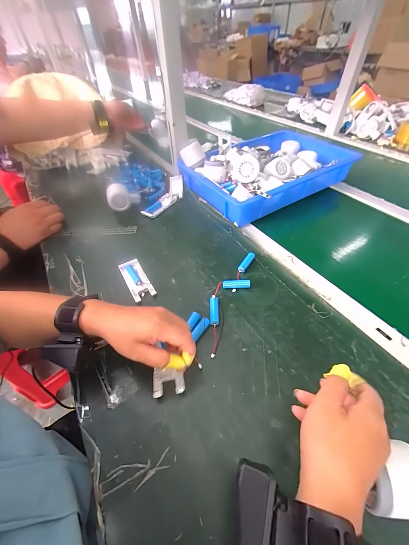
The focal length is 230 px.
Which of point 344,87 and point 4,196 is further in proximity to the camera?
point 4,196

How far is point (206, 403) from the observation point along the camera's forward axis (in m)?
0.301

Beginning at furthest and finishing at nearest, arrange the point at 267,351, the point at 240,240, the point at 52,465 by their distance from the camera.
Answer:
the point at 240,240, the point at 267,351, the point at 52,465

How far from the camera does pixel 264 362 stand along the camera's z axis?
33.6cm

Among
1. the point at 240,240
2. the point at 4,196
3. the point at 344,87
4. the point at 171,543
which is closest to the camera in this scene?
the point at 171,543

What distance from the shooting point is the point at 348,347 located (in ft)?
1.124

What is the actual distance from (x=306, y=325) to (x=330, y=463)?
0.215 metres

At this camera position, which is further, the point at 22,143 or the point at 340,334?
the point at 22,143

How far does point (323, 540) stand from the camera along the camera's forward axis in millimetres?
147

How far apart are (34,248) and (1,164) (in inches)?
52.06

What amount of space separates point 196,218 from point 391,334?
443 millimetres

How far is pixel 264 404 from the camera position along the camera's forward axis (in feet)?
0.979

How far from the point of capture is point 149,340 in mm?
277

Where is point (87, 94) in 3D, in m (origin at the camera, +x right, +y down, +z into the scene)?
(-0.477, -0.725, 0.930)

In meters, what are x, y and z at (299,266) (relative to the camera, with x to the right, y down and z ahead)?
(0.190, -0.013, 0.455)

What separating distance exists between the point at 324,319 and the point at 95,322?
344 millimetres

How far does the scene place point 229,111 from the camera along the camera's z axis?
132.8 centimetres

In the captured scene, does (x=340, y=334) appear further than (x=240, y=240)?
No

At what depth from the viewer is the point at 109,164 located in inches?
31.16

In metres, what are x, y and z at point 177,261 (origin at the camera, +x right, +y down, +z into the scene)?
(-0.058, -0.023, 0.481)

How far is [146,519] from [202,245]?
419 mm

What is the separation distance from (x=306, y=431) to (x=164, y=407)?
0.177 metres

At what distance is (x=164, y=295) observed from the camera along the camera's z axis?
42.3 cm
